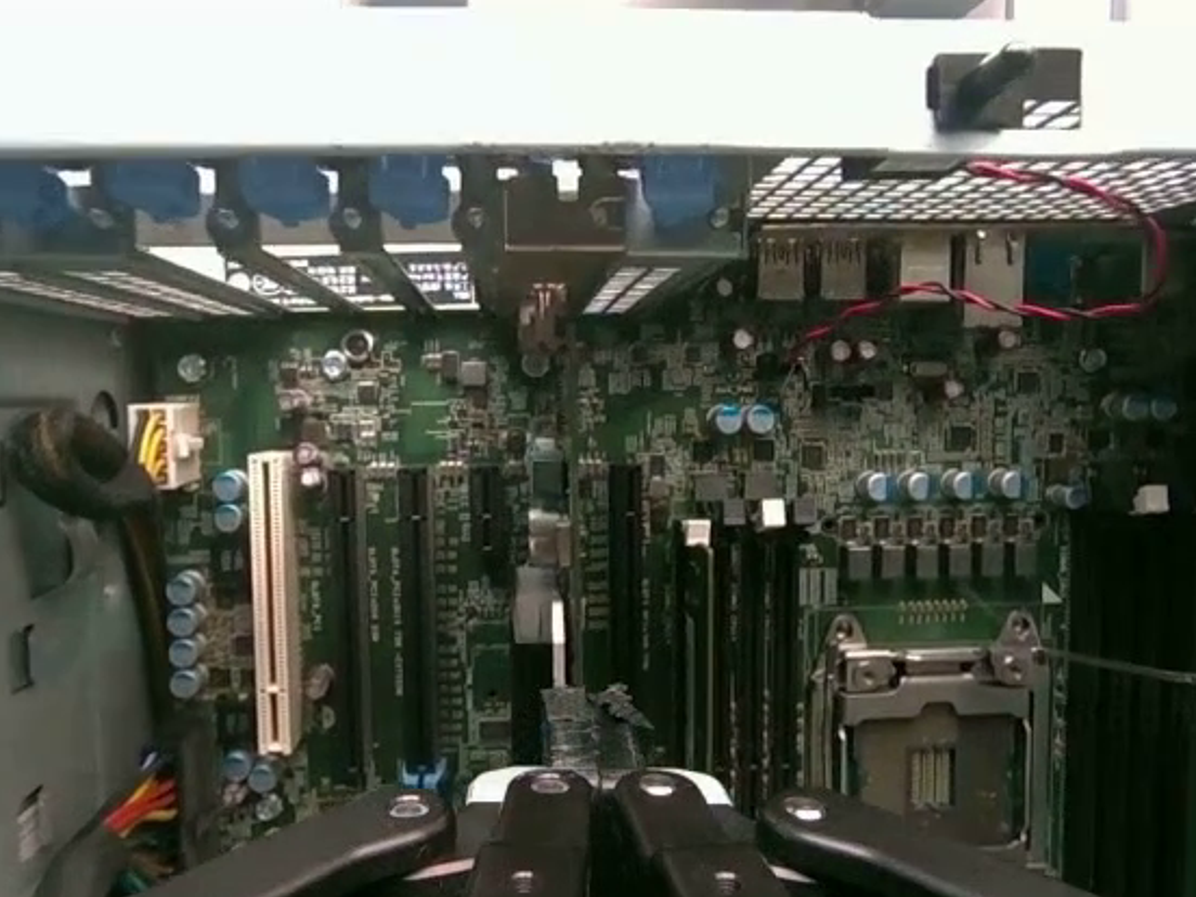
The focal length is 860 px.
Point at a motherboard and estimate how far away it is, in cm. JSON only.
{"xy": [789, 516], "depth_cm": 24.3}
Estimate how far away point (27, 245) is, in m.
0.140
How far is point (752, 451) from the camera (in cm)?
25.6
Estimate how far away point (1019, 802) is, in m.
0.264
